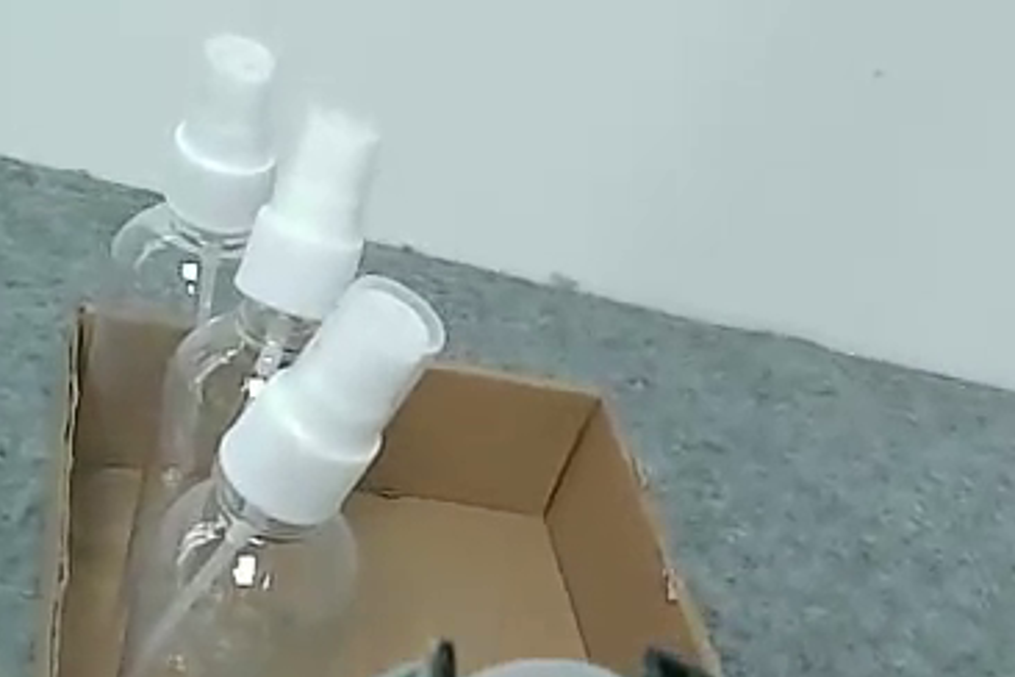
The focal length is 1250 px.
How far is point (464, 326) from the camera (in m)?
0.487
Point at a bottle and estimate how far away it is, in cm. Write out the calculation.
Location: (239, 589)
Endpoints: (180, 497), (357, 554)
Size in the image = √((357 - 180)² + (554 - 497)²) = 186 px
Real size ≈ 3.3 cm
Distance from the camera = focal length × real size / size in the image = 1250 × 3.3 / 186 = 22.2 cm
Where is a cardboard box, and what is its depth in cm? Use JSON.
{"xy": [500, 514], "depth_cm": 40.4}
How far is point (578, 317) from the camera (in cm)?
52.8
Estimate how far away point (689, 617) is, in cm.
34.7
